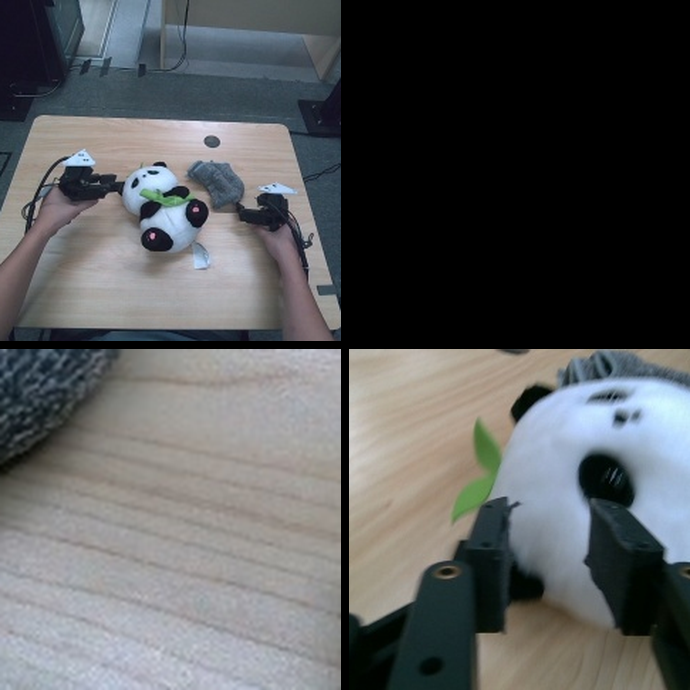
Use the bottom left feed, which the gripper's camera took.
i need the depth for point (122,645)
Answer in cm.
approximately 10.5 cm

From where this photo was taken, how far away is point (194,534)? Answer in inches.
approximately 4.5 in

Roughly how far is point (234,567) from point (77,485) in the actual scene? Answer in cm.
approximately 2.8 cm

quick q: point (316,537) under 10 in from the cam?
yes

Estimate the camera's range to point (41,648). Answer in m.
approximately 0.103 m

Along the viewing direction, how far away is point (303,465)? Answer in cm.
approximately 12.4 cm

